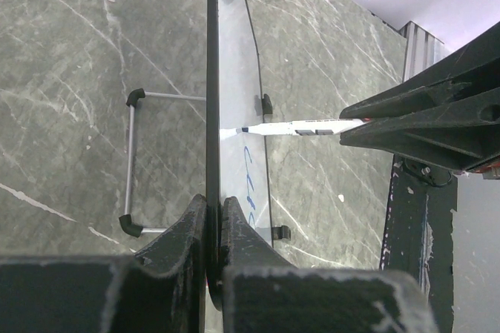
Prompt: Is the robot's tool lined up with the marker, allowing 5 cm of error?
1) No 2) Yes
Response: 1

